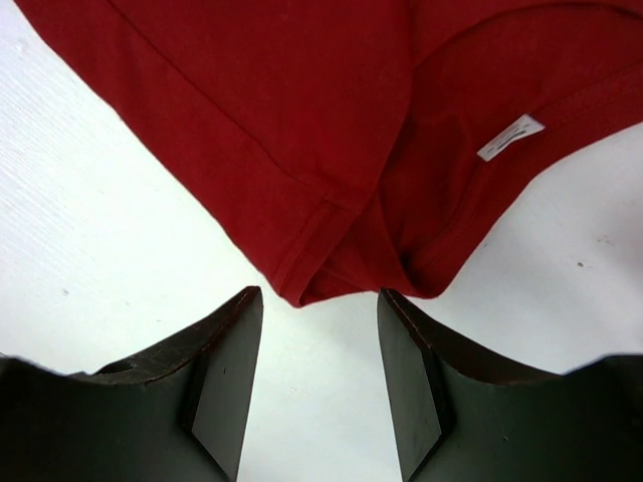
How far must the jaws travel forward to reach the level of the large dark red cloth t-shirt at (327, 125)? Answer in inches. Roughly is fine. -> 3
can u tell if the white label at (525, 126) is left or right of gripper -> right
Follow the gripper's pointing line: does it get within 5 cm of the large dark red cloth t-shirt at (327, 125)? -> yes
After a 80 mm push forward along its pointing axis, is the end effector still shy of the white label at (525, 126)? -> no
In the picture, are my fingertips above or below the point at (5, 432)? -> above
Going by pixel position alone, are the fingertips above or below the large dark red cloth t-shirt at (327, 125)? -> below
